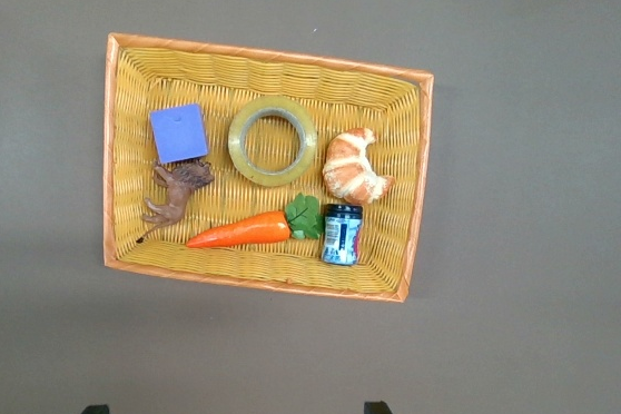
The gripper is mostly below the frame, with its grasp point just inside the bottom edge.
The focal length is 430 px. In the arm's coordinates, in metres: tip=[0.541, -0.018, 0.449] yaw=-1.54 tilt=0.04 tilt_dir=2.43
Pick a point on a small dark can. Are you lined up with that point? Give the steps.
Small dark can: at (343, 218)
Where the gripper would land: (264, 250)
Error right in the image ~ 0.102 m
Error up in the image ~ 0.046 m
Image right, in the arm's axes = (cos(yaw), sin(yaw)) = (cos(-1.54), sin(-1.54)) = (0.031, -1.000)
Image up, in the arm's axes = (-sin(yaw), cos(yaw)) = (1.000, 0.031)
Move = error right * image right + error up * image up = 0.102 * (0.031, -1.000) + 0.046 * (1.000, 0.031) = (0.049, -0.101) m
New position = tip + move = (0.541, -0.018) + (0.049, -0.101) = (0.590, -0.119) m
Length of the move = sqrt(0.049**2 + (-0.101)**2) = 0.112 m
Lined up (within 0.02 m)? 0.112 >= 0.02, so no
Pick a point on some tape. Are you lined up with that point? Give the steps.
Tape: at (268, 106)
Where the gripper would land: (264, 250)
Error right in the image ~ 0.007 m
Error up in the image ~ 0.187 m
Image right, in the arm's axes = (cos(yaw), sin(yaw)) = (cos(-1.54), sin(-1.54)) = (0.031, -1.000)
Image up, in the arm's axes = (-sin(yaw), cos(yaw)) = (1.000, 0.031)
Move = error right * image right + error up * image up = 0.007 * (0.031, -1.000) + 0.187 * (1.000, 0.031) = (0.187, -0.001) m
New position = tip + move = (0.541, -0.018) + (0.187, -0.001) = (0.728, -0.019) m
Length of the move = sqrt(0.187**2 + (-0.001)**2) = 0.187 m
Lined up (within 0.02 m)? 0.187 >= 0.02, so no
